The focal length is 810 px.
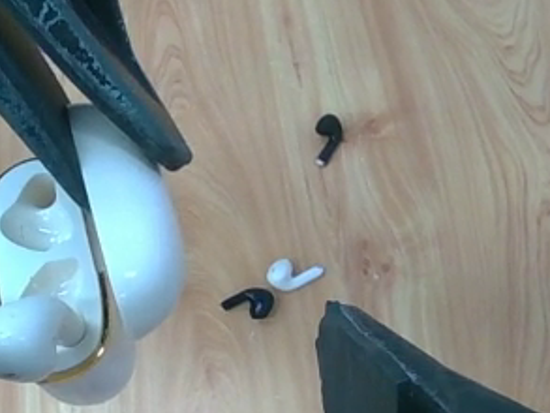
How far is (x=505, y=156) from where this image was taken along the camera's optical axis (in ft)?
1.614

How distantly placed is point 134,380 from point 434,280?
0.181 meters

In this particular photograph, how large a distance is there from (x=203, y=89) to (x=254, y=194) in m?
0.090

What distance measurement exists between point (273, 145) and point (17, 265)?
1.219 feet

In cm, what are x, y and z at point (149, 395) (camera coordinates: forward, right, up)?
(46.7, -7.4, -11.1)

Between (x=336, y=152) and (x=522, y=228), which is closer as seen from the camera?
(x=522, y=228)

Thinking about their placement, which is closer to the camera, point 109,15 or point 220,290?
point 109,15

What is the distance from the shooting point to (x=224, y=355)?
47.0 centimetres

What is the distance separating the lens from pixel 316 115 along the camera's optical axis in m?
0.526

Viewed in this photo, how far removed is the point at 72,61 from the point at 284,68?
16.29 inches

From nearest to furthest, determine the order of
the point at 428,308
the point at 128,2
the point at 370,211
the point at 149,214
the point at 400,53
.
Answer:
1. the point at 149,214
2. the point at 428,308
3. the point at 370,211
4. the point at 400,53
5. the point at 128,2

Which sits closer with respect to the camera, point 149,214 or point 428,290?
point 149,214

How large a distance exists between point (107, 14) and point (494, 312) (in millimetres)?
339

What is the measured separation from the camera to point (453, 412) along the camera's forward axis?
9.4 cm

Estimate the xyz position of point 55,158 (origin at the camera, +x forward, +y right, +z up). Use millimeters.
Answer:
(146, -41, 9)

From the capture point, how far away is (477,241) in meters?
0.474

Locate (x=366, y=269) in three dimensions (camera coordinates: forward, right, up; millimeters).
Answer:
(477, 51, -36)

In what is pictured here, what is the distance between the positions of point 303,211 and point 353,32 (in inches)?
5.15

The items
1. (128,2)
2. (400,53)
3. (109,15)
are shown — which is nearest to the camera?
(109,15)

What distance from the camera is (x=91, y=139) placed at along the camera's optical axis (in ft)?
0.486

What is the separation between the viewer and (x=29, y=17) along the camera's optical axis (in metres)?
0.135

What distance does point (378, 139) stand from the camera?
1.678 ft

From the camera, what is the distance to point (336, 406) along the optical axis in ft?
0.430
